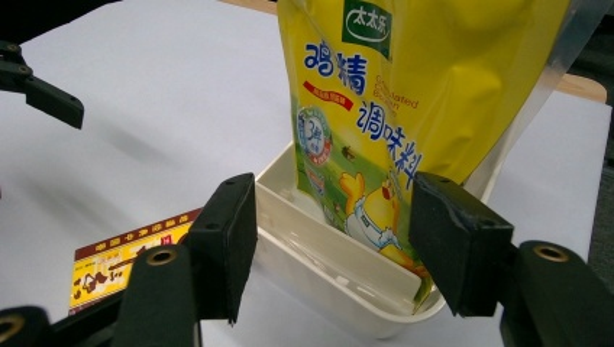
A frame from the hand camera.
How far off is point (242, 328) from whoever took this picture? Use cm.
22.2 centimeters
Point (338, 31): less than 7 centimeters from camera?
nope
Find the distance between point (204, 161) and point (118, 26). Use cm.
37.4 centimeters
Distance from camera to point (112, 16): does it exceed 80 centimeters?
nope
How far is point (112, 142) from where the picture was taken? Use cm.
34.9 centimeters
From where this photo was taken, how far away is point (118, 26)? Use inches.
20.6 inches
